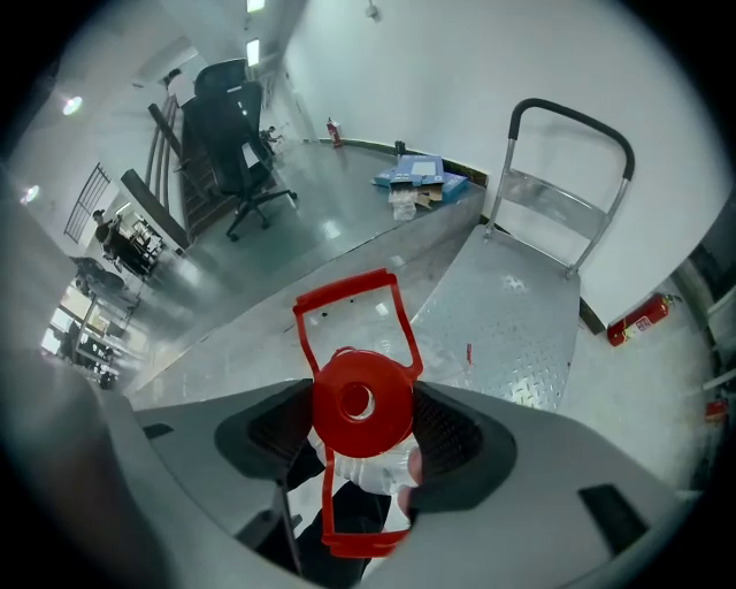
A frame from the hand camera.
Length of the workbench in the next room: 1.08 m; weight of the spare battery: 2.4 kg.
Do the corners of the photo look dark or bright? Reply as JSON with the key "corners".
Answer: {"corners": "dark"}
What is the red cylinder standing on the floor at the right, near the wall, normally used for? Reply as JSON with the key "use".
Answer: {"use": "putting out fires"}
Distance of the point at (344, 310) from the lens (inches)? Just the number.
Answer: 36.9
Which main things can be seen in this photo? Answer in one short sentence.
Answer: There is a red plastic object between the gripper's jaws, a metal platform trolley, an office chair, fire extinguishers and some blue boxes.
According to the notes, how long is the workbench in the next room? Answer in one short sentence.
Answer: The workbench in the next room is 1.08 m long.
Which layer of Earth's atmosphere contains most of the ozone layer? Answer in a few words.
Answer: The stratosphere
